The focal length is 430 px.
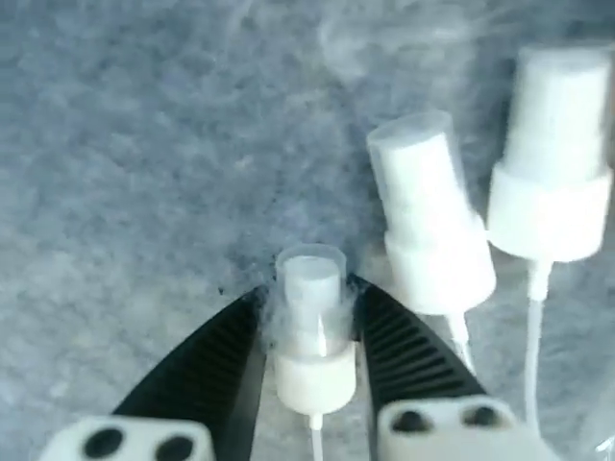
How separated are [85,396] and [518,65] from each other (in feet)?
0.505

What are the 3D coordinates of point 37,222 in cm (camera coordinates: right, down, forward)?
(-6.8, -0.2, 11.0)

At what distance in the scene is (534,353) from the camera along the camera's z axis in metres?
0.127

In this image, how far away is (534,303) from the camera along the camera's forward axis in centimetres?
11.4

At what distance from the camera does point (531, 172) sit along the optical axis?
0.274ft

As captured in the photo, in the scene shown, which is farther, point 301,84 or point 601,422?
point 601,422

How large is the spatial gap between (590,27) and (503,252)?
5.2cm

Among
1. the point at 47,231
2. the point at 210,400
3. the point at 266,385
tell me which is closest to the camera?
the point at 210,400

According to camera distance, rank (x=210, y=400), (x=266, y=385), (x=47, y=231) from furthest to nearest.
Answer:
1. (x=266, y=385)
2. (x=47, y=231)
3. (x=210, y=400)

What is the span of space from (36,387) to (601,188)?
0.166m

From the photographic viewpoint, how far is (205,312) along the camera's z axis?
4.86 inches

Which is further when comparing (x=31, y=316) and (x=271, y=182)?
(x=31, y=316)

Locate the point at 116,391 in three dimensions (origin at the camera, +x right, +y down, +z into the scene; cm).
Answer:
(-6.2, 5.2, 14.1)

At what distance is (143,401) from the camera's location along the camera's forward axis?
3.36 inches

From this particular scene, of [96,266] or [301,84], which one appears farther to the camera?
[96,266]

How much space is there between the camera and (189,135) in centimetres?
9.8

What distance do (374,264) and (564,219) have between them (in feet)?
0.145

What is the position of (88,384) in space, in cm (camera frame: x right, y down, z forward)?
(-7.0, 4.9, 14.0)

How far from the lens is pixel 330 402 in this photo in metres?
0.116

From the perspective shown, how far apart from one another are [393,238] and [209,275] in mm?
51

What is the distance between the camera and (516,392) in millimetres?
136

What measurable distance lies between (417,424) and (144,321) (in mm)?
83

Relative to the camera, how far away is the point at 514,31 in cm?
8.5
